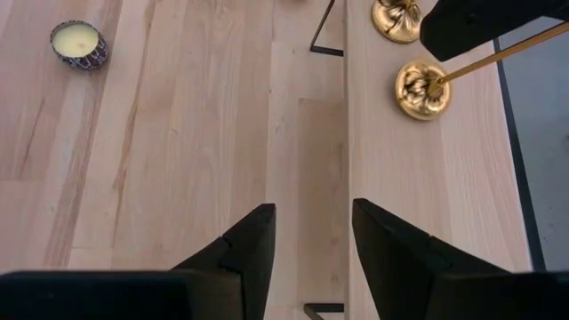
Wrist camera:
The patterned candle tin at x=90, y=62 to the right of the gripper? no
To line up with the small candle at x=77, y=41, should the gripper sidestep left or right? left
